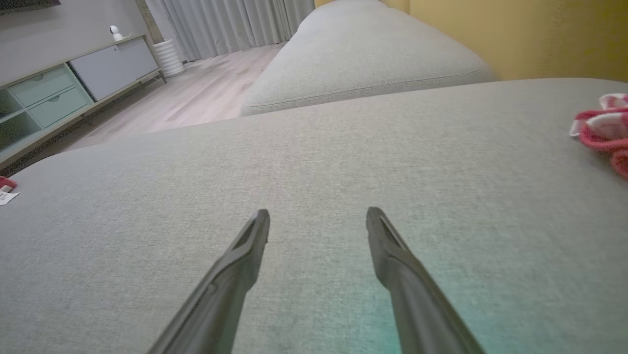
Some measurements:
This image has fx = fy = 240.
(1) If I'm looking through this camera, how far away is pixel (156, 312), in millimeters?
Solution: Roughly 142 millimeters.
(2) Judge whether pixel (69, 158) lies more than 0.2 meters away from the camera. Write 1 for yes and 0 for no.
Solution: 1
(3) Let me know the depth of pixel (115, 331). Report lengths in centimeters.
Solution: 13.9 centimeters from the camera.
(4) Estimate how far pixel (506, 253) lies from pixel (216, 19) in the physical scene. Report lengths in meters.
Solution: Just about 4.067 meters.
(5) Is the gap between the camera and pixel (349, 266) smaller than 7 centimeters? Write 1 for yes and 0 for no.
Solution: 0
